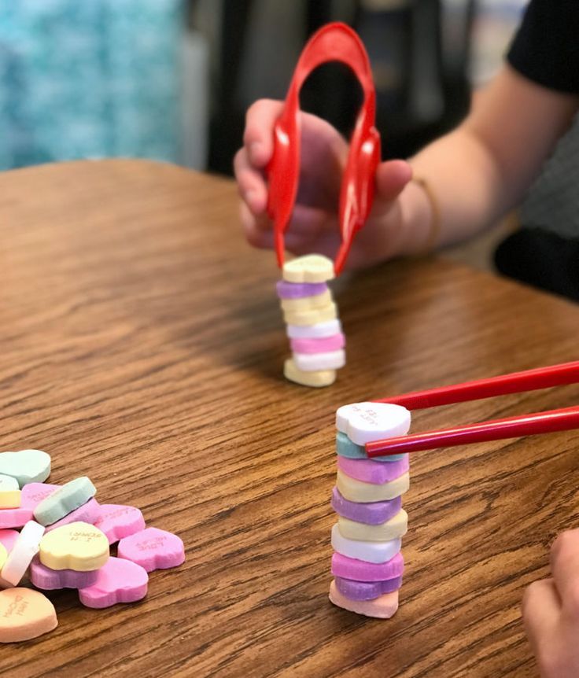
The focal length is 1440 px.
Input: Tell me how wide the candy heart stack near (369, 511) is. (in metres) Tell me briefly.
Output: 0.020 m wide.
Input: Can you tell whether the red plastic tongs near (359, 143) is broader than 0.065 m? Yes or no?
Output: No.
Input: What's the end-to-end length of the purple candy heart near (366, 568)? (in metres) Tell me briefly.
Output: 0.020 m, roughly.
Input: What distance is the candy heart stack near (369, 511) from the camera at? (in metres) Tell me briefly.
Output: About 0.389 m.
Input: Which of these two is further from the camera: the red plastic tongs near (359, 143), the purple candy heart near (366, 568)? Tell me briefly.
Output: The red plastic tongs is the farther one.
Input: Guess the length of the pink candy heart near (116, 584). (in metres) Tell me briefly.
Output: around 0.020 m
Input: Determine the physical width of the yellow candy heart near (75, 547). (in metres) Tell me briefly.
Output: Around 0.019 m across.
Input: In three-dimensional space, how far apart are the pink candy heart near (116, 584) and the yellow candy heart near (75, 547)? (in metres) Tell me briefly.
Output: Looks like 0.016 m.
